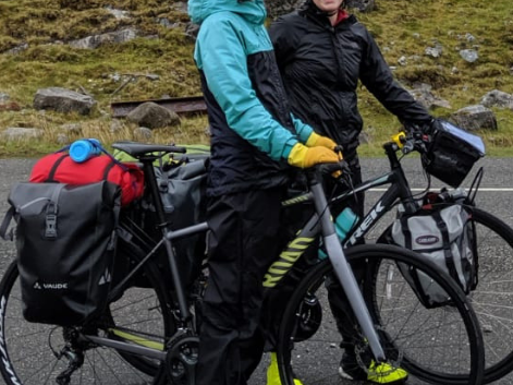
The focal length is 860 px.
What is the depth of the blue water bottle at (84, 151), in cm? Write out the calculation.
Edge pixels: (69, 157), (101, 142)
Physical size ≈ 16.8 cm
Size in pixels = sqrt((101 - 69)^2 + (157 - 142)^2) = 35 px
Distance = focal length * physical size / size in pixels = 860 * 16.8 / 35 = 412.8 cm
